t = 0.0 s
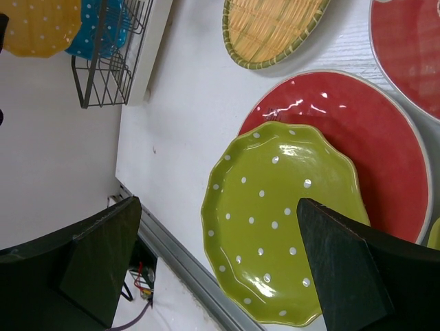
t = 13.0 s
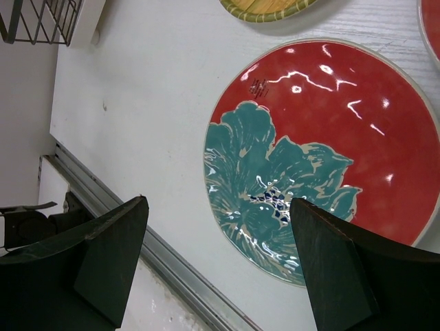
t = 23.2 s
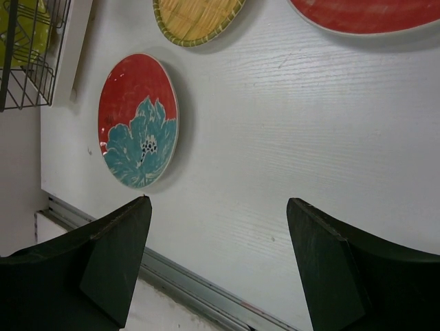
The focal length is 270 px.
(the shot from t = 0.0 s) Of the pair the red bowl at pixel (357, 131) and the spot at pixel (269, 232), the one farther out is the spot at pixel (269, 232).
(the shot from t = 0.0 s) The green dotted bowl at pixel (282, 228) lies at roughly 266 mm from the camera.
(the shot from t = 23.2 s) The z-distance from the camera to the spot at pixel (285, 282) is 304 mm.
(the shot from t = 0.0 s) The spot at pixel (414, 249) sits 74 mm from the camera.
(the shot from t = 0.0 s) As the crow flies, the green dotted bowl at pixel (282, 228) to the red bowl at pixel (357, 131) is 112 mm.
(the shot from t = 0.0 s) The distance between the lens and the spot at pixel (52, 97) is 720 mm.
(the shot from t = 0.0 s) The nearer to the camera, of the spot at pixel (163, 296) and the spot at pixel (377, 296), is the spot at pixel (377, 296).
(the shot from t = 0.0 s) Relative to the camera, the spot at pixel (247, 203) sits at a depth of 304 mm.
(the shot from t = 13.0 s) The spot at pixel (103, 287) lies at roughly 95 mm from the camera.
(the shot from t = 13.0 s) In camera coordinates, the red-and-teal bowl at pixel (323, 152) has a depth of 235 mm.
